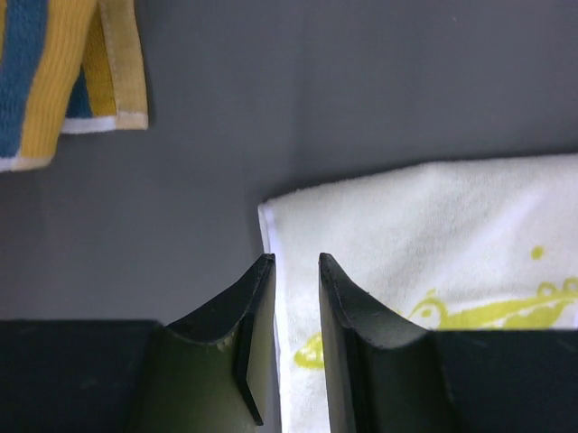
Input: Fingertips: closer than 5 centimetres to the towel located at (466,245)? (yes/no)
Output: No
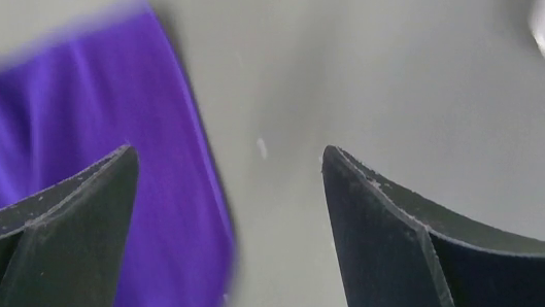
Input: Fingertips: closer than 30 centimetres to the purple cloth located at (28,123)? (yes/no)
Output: Yes
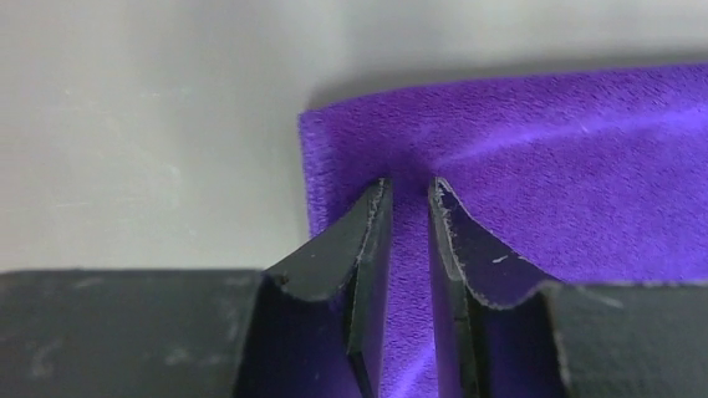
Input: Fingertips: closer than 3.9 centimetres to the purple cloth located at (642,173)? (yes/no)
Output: No
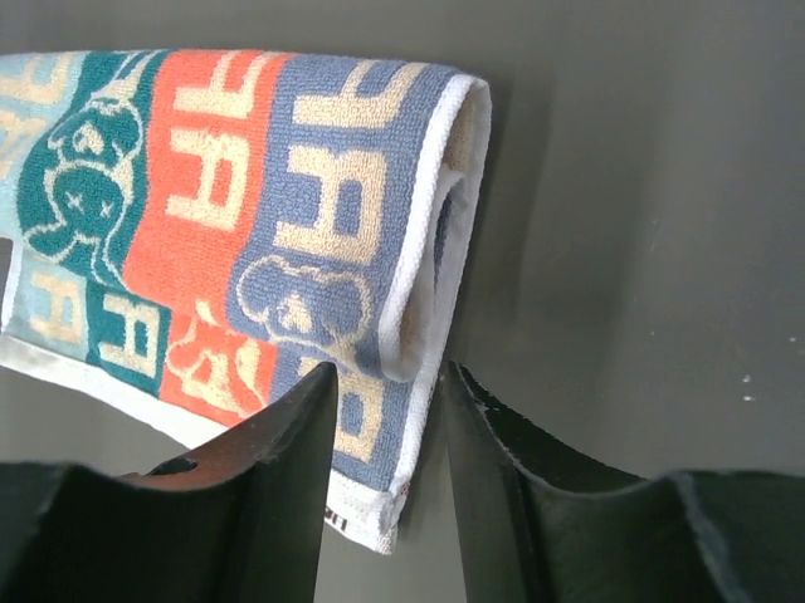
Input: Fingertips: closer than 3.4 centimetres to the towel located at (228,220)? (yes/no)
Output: No
